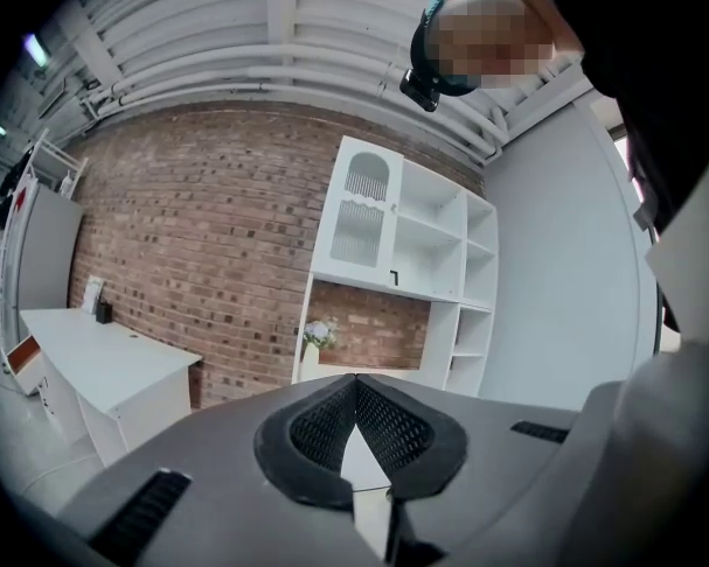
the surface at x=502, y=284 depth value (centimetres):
107.6
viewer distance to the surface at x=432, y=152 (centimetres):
117.9
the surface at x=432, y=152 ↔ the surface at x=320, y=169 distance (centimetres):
95.4
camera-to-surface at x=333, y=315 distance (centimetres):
91.8
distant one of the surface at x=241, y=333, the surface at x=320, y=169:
surface at x=320, y=169
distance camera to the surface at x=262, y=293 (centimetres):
83.8
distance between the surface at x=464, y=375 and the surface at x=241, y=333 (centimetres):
128.9
